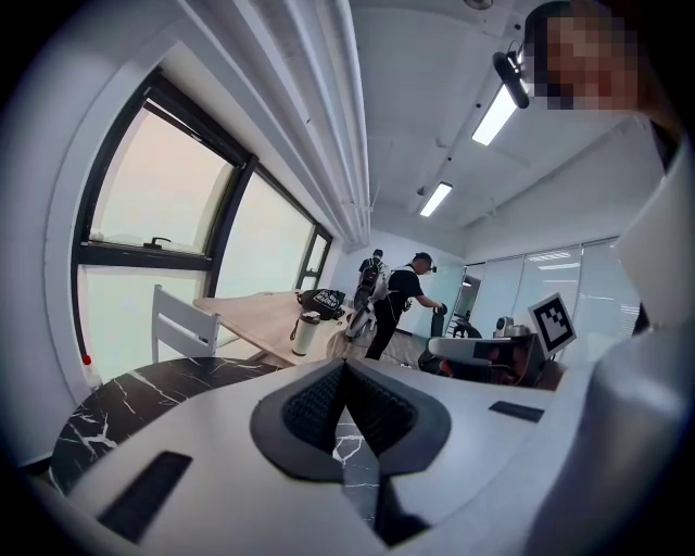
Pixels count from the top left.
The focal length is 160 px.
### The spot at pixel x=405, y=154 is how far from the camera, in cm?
224.2 cm

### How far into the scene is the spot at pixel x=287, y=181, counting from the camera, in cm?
141.0 cm

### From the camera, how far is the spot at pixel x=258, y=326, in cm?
77.0 cm

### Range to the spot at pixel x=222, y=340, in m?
1.407 m

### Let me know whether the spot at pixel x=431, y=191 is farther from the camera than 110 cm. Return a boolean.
true

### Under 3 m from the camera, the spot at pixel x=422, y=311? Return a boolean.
false

